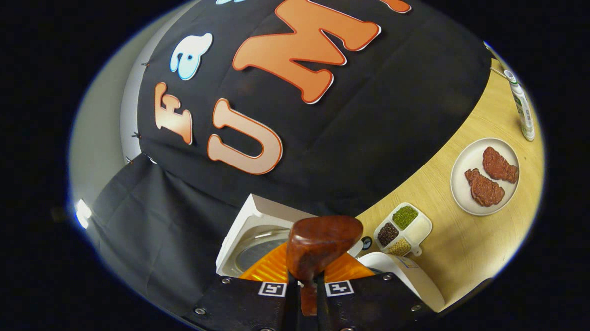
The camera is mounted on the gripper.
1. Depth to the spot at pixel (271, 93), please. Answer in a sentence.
Seen from the camera, the spot at pixel (271, 93) lies at a depth of 0.44m.
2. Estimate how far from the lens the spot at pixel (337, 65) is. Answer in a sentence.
The spot at pixel (337, 65) is at a depth of 0.34m.
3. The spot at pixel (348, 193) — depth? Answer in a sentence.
The photo places the spot at pixel (348, 193) at a depth of 0.67m.
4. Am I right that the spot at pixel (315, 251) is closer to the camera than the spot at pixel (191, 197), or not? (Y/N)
Y.
